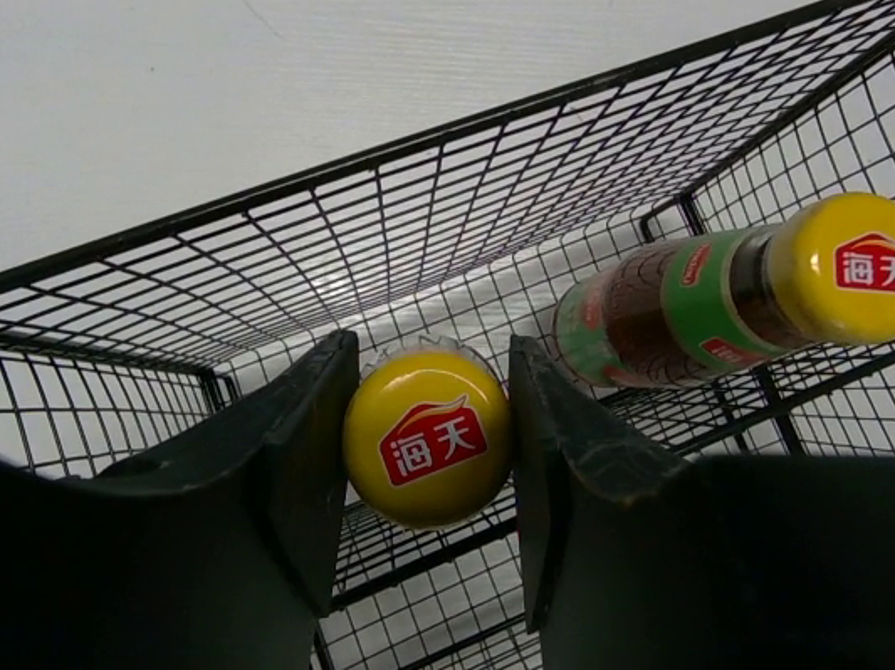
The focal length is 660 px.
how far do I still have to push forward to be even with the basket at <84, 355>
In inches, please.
Looks like 0.7 in.

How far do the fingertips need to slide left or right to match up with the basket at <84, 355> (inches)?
Best guess: 4.0 in left.

